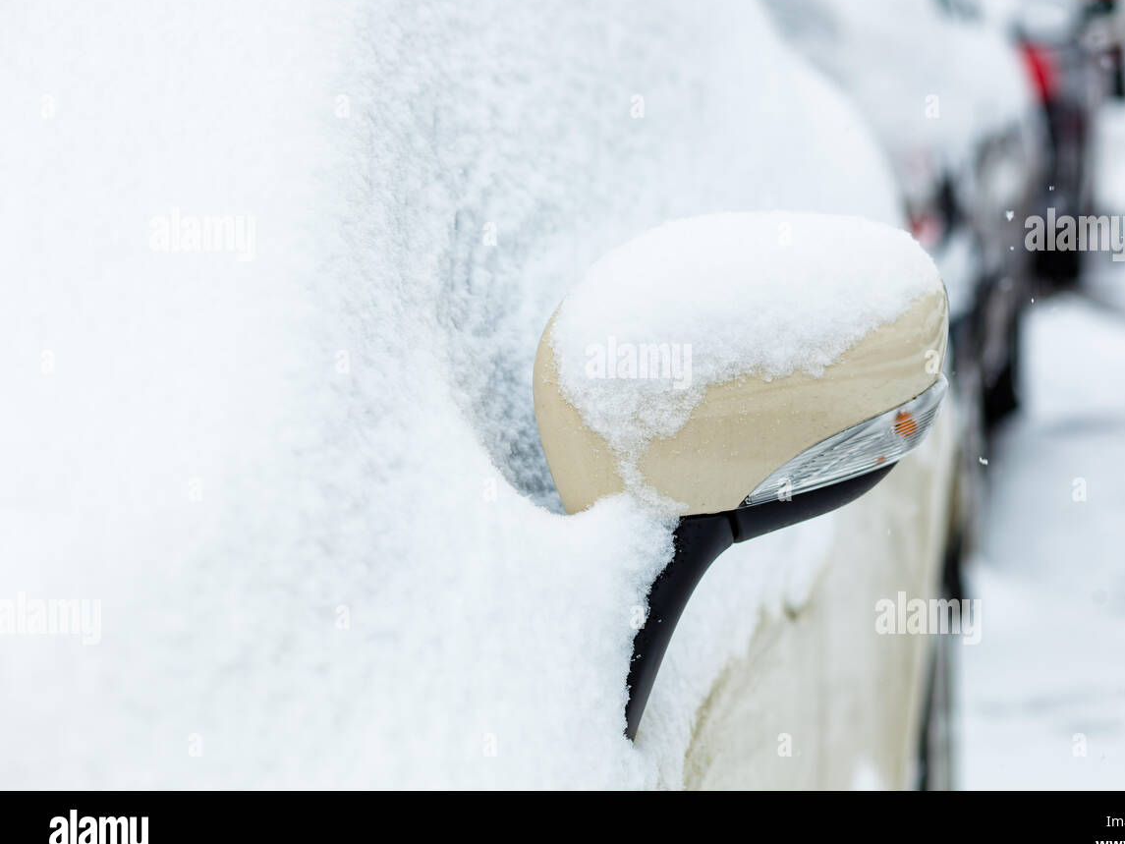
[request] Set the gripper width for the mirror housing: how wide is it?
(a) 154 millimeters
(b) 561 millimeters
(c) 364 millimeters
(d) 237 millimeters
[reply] d
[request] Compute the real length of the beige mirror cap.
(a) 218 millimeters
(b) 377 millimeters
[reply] a
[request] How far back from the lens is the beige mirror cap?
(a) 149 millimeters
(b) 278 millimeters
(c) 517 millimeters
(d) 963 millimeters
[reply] d
